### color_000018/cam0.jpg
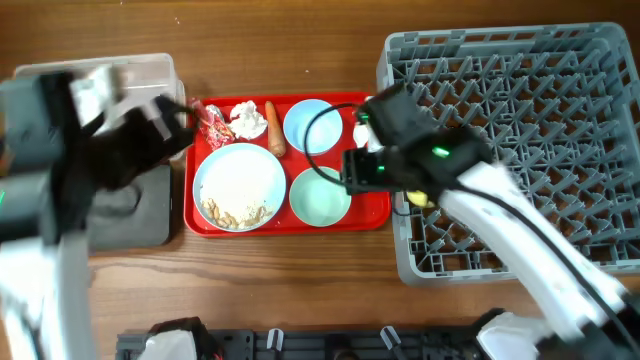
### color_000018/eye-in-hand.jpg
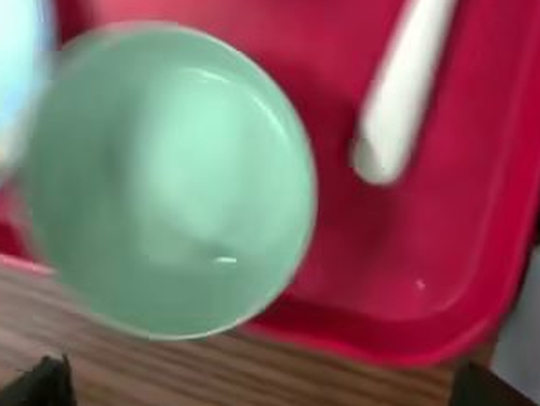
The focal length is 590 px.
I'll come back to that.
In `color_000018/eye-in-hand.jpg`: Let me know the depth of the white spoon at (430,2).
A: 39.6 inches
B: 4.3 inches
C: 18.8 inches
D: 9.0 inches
D
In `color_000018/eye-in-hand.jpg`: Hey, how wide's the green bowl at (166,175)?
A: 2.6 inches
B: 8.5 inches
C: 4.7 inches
C
